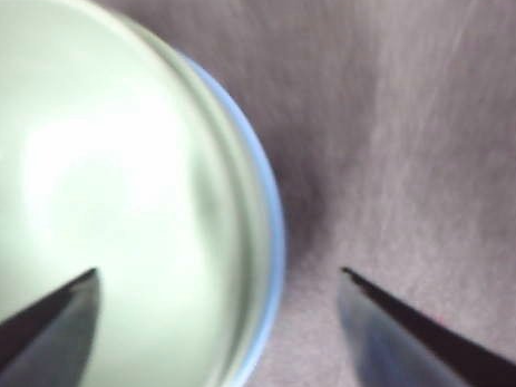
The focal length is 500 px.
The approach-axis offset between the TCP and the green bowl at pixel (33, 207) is 8.0 centimeters.
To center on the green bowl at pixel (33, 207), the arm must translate left.
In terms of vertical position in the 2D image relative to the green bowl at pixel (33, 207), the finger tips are further down.
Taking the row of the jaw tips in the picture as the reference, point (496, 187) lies above it.
